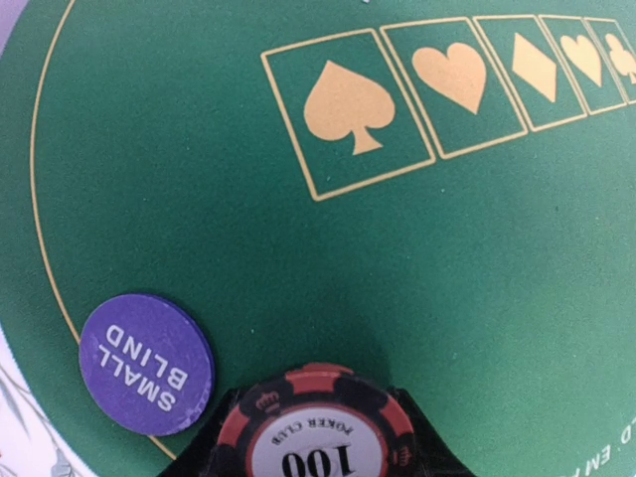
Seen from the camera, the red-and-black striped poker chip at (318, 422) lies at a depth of 6.1 cm.
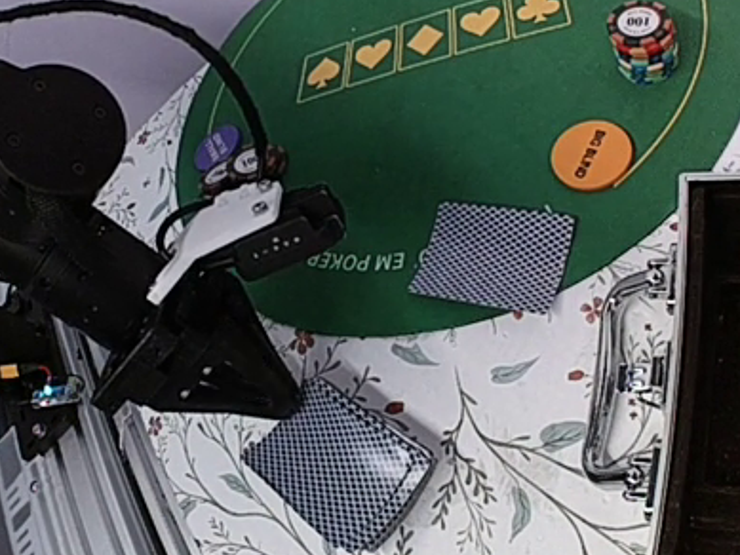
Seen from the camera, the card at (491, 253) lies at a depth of 36.0 cm.
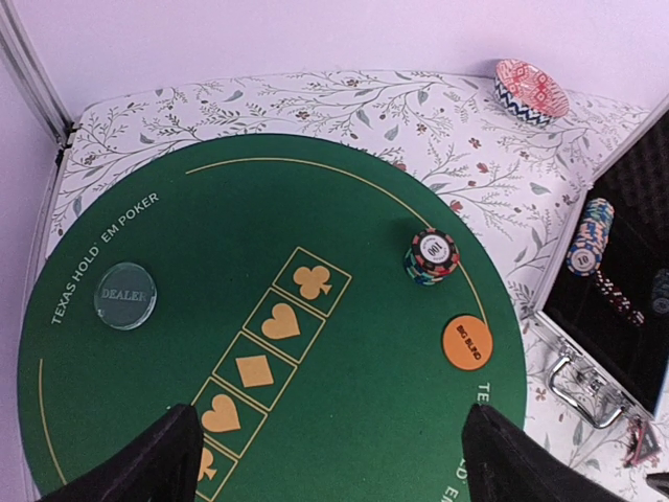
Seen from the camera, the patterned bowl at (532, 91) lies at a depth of 43.8 cm.
